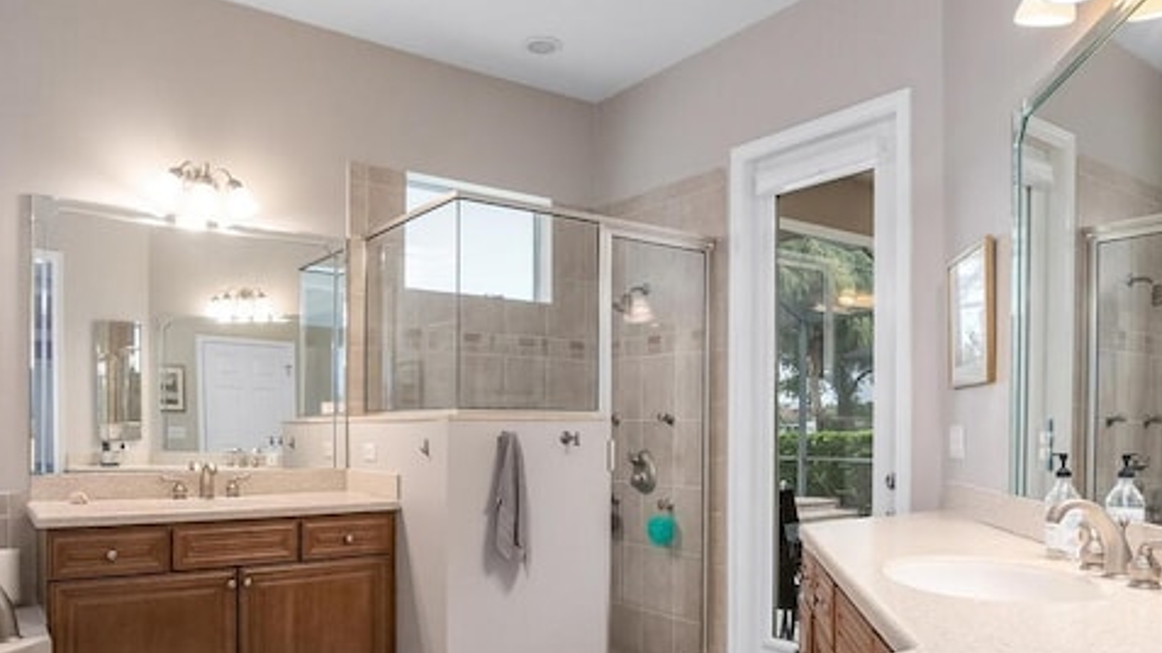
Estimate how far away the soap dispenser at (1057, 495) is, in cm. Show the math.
Edge pixels: (1060, 451), (1060, 557)
True size ≈ 22.3 cm
Size in the image = 557 - 451 = 106 px
Focal length ≈ 830 px
Distance from the camera = focal length * true size / size in the image = 830 * 22.3 / 106 = 174.6 cm
